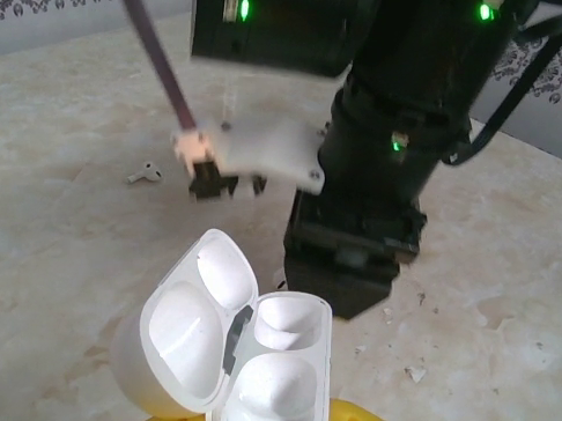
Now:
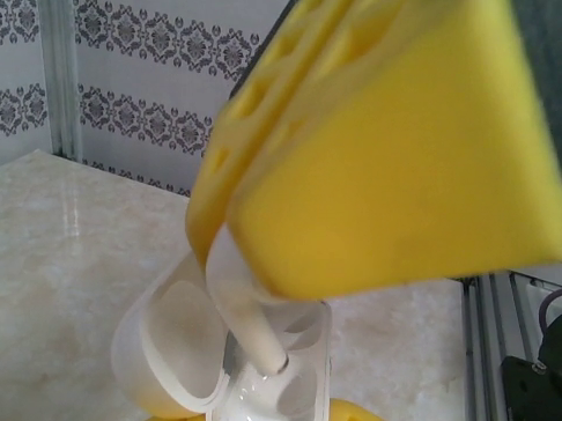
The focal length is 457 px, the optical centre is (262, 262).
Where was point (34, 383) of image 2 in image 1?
hidden
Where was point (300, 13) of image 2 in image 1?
out of view
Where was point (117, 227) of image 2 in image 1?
[286, 75]
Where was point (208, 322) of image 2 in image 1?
moved
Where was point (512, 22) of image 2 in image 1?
out of view
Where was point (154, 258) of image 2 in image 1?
[317, 105]
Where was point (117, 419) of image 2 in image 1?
[278, 210]
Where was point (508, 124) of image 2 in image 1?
out of view
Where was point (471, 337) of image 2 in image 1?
out of view
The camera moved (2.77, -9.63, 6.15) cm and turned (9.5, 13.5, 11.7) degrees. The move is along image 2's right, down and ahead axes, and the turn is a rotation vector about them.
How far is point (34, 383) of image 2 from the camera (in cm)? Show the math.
Same point in image 1: hidden, so can't triangulate
Depth by eye: about 38.2 cm
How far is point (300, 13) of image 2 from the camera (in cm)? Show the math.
Same point in image 1: out of view, so can't triangulate
Depth by eye: about 8.9 cm
